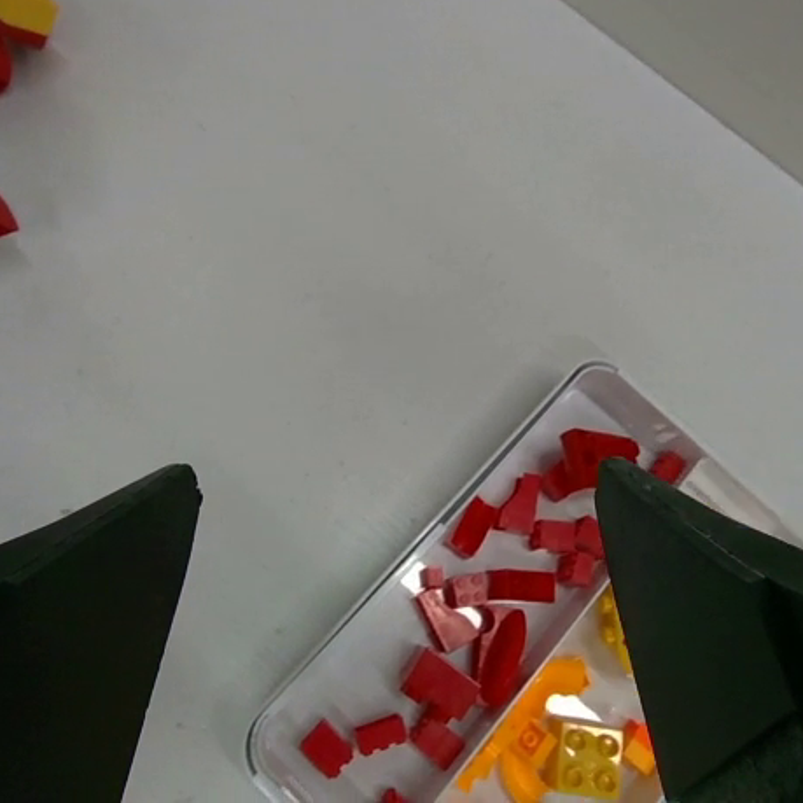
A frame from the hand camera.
axial distance tip to the white tray at 349,684: 1.0 inches
the yellow brick at 581,768 side relative to gripper (left/right): right
the white tray at 349,684 lateral offset: left by 1.2 inches
